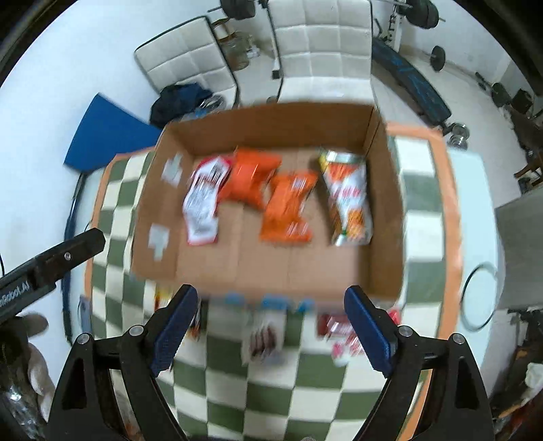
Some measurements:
- lens-to-dark bag at [180, 98] distance: 733 mm.
- camera-to-white-and-red bag at [204, 207] distance: 326 mm.
- est. distance the colourful bag at [350, 200] to the open cardboard box at [385, 210]: 65 mm.
- depth at the colourful bag at [350, 200]: 279 mm.
- the green-and-cream checked table at [305, 400]-to-blue mat at [102, 136] depth gap: 252 mm.
- closer to camera (the point at [279, 98] vs the point at [217, 222]): The point at [217, 222].
- the blue mat at [102, 136] distance from the dark bag at [180, 98]: 390 mm.
